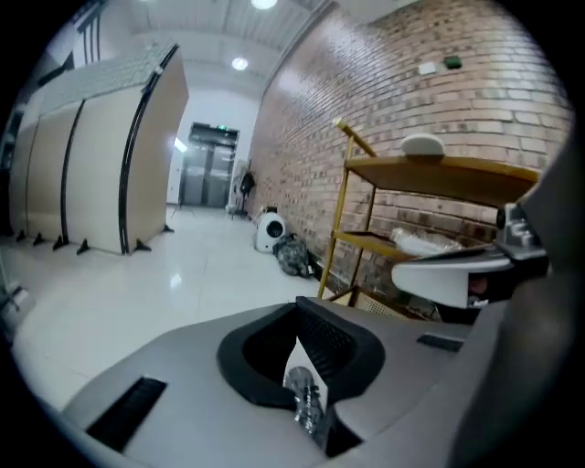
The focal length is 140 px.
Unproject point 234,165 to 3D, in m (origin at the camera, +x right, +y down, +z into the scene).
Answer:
(-2.275, -2.494, 4.787)

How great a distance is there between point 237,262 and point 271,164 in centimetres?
183.3

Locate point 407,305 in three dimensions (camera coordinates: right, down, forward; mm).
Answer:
(510, 339, 473)

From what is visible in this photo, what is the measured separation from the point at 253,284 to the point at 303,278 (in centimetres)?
37.2

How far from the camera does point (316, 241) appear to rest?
3.541 ft

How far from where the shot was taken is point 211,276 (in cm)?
79.6

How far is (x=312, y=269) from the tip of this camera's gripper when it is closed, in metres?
0.921

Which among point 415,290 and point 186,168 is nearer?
point 415,290

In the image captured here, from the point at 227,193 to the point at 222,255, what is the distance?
464.1cm

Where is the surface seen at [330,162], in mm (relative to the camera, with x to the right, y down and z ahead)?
(280, -526, 978)

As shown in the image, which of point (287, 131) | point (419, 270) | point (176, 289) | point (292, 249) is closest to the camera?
point (419, 270)

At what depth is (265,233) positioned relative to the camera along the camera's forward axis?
1.336 metres

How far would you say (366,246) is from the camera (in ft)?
1.061

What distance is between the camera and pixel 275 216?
140.7cm

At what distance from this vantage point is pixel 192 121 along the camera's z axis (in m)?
3.526

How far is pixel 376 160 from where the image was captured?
29.6 centimetres

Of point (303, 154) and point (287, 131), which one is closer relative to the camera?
point (303, 154)

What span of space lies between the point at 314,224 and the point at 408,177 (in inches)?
32.30

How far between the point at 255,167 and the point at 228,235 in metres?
2.321

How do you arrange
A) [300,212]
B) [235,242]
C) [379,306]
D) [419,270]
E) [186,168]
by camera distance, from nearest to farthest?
1. [419,270]
2. [379,306]
3. [300,212]
4. [235,242]
5. [186,168]

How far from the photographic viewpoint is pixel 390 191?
1.932 feet

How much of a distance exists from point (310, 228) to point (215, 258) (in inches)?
33.18

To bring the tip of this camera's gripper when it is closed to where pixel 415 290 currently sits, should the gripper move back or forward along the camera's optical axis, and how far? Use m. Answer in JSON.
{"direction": "back", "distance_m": 0.027}

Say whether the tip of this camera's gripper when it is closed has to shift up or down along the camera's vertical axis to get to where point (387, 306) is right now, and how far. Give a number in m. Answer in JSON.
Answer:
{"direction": "down", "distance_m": 0.264}

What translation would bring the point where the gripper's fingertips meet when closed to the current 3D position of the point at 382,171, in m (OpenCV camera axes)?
(0.239, -0.219, 0.220)

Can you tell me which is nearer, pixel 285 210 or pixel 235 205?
pixel 285 210

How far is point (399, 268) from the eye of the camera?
3.82 inches
